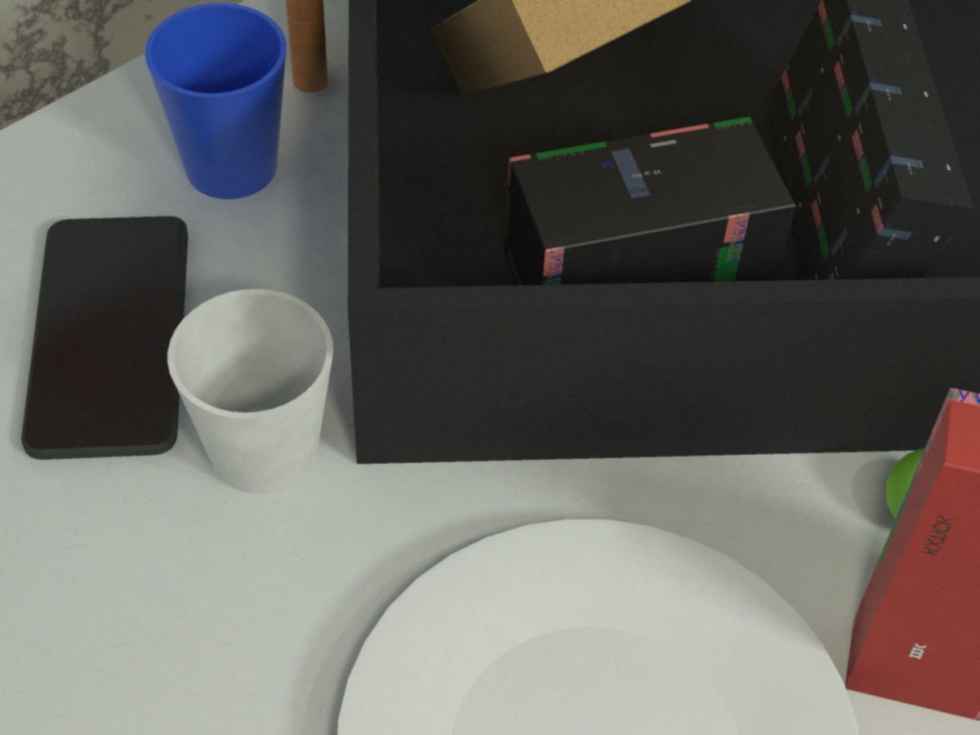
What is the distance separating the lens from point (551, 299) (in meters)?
0.734

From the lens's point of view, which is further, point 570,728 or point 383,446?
point 383,446

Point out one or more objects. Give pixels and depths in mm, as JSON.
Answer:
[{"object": "box", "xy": [649, 210], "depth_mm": 827}, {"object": "cup", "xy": [255, 374], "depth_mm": 820}]

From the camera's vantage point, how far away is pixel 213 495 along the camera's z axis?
0.807m

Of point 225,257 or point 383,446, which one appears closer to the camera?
point 383,446

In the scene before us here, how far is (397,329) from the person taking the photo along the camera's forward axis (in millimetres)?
738

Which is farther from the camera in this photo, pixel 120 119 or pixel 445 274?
pixel 120 119

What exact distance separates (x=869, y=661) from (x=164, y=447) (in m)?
0.353

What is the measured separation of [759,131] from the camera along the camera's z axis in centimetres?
97.1

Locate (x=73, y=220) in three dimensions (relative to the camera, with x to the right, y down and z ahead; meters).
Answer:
(-0.229, -0.081, 0.904)

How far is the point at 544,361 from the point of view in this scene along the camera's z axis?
0.762 meters

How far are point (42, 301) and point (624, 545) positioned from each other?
13.18 inches

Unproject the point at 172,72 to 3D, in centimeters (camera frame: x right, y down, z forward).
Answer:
(-17.4, -16.2, 90.5)

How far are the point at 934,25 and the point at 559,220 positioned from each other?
0.354 meters

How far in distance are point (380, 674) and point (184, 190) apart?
334 mm

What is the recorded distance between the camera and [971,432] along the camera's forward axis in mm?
618

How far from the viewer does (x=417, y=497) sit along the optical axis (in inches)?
31.89

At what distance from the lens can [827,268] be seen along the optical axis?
2.841ft
